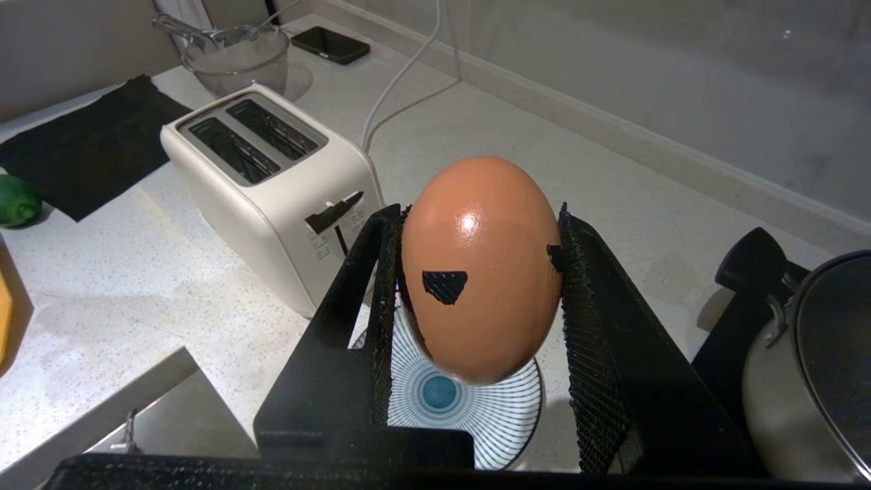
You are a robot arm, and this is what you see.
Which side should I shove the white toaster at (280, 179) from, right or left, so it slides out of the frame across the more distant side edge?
left
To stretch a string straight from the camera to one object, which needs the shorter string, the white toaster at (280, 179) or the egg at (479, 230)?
the egg
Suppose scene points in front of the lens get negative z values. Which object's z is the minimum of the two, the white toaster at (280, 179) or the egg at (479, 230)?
the white toaster
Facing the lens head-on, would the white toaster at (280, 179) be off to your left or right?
right
